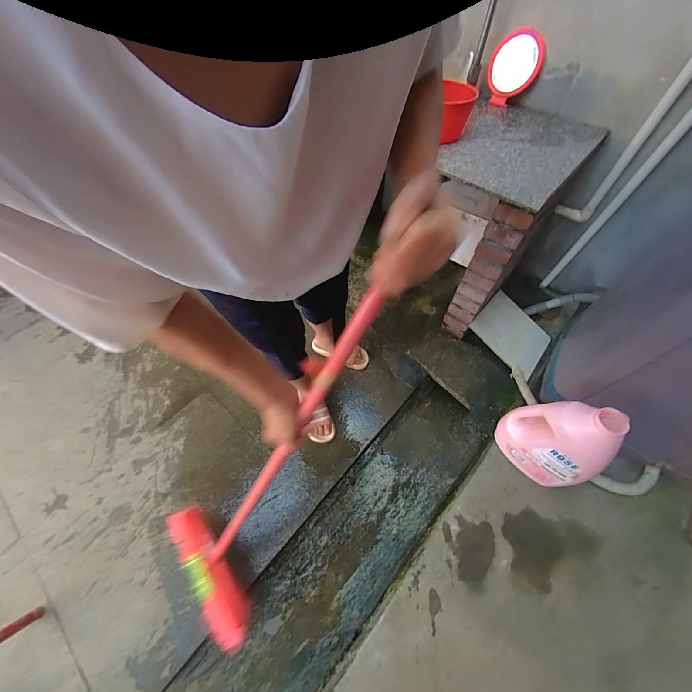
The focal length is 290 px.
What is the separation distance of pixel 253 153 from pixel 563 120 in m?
1.257

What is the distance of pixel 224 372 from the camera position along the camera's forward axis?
1.233 feet

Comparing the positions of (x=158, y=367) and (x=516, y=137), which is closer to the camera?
(x=516, y=137)

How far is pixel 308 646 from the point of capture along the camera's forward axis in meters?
0.791

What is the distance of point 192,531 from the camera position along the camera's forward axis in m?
0.821

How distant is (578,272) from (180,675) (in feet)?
6.152

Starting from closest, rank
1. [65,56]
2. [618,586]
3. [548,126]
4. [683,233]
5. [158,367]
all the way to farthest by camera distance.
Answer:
[65,56], [618,586], [683,233], [548,126], [158,367]

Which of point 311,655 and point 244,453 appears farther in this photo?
point 244,453

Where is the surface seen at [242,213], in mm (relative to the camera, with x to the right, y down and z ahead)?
(-75, -96, 214)

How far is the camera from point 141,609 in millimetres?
810

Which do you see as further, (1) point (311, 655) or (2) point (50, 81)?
(1) point (311, 655)

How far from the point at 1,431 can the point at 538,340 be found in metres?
2.058

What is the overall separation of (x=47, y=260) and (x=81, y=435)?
1196mm

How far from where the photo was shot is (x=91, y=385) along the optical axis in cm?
114.3

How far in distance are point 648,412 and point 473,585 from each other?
2.044 feet

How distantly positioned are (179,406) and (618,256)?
1.710m

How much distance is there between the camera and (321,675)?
76.0 centimetres

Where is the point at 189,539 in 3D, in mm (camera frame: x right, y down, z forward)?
(-430, 533, 811)

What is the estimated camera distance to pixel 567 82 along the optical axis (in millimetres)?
932

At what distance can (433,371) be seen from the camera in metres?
1.157

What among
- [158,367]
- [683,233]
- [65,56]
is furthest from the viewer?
[158,367]

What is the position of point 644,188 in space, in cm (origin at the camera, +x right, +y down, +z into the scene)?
(98.1, -51.9, 96.8)

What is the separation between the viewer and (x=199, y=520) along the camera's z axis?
826mm
